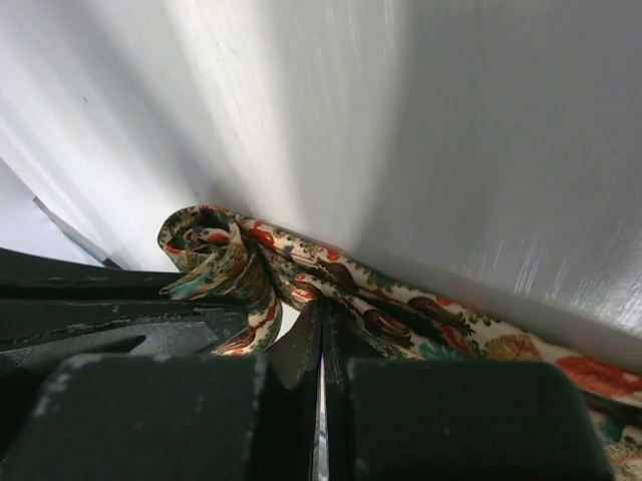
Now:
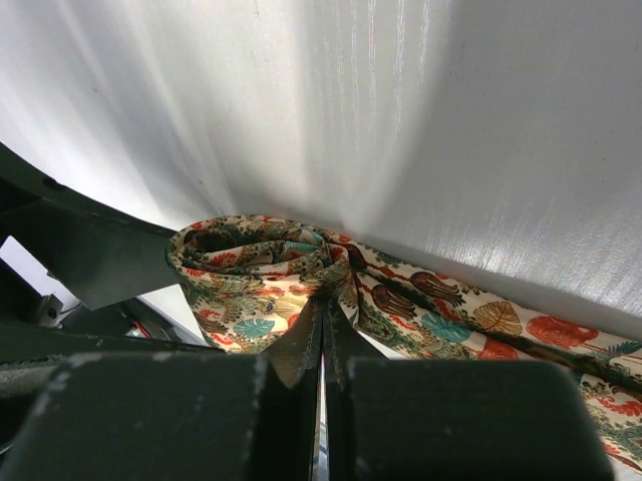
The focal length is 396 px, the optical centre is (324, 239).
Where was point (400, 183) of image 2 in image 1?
[385, 194]
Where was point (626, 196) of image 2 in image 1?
out of view
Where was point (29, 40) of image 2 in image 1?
[22, 52]
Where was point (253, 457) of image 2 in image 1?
on the gripper
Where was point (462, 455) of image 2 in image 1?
on the gripper
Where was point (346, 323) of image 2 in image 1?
on the gripper
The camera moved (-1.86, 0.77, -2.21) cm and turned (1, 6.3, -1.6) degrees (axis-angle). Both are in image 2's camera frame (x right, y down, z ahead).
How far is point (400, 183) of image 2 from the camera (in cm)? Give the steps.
Match in image 1: (385, 194)
Lens distortion: small
With the camera's turn undone = (385, 194) rotated by (-1, -6.3, 1.6) degrees = (342, 203)
Disparity in x = 342 - 400 = -58 px
Pixels from centre = 342 - 324 = 18 px
Depth = (focal length × move right - pixels from centre × move ahead) / disparity = (396 × (-1.86) - 18 × (-2.21)) / (-58) = (-736.56 - (-39.78)) / (-58) = -696.78 / (-58) = 12.0 cm
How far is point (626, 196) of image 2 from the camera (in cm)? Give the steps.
Match in image 1: out of view, so can't triangulate
Estimated depth ≈ 8.3 cm
